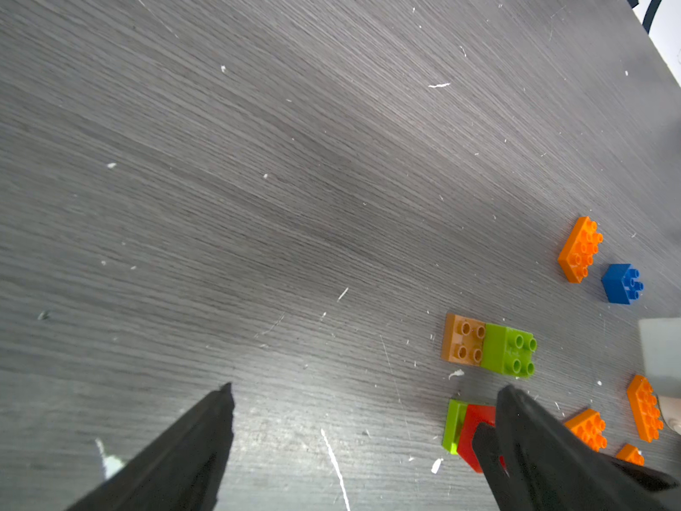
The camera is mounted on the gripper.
Estimate the camera's range to the surface at <497, 93>.
A: 31 in
B: 10 in
C: 18 in
D: 54 in
Answer:
B
Estimate the camera's range to the surface at <183, 301>.
A: 6 in
B: 2 in
C: 11 in
D: 3 in
Answer:
A
Estimate the camera's range to the surface at <263, 243>.
A: 3 in
B: 1 in
C: 6 in
D: 2 in
Answer:
C
Estimate the camera's range to the surface at <640, 227>.
A: 14 in
B: 7 in
Answer:
A
Estimate the camera's range to the surface at <277, 45>.
A: 4 in
B: 2 in
C: 7 in
Answer:
C
Estimate the camera's range to the surface at <194, 55>.
A: 6 in
B: 13 in
Answer:
A
